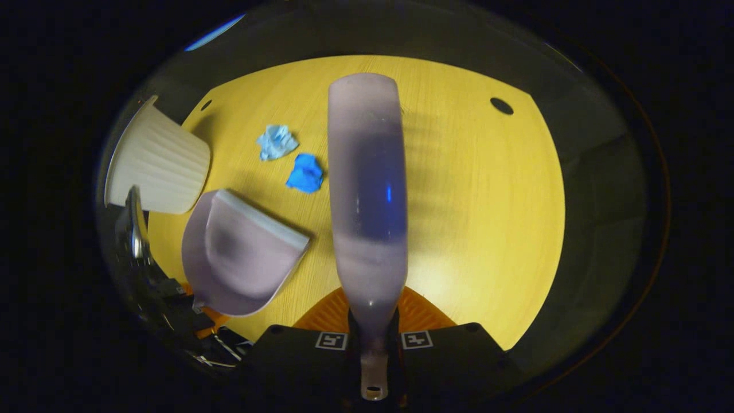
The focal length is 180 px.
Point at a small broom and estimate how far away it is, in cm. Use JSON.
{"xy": [367, 189], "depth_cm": 8.1}
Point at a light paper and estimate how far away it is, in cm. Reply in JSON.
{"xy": [276, 141], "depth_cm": 24.2}
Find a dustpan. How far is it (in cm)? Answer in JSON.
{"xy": [241, 252], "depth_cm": 23.5}
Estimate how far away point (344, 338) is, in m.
0.063
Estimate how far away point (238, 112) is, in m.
0.280
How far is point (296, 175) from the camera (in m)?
0.217
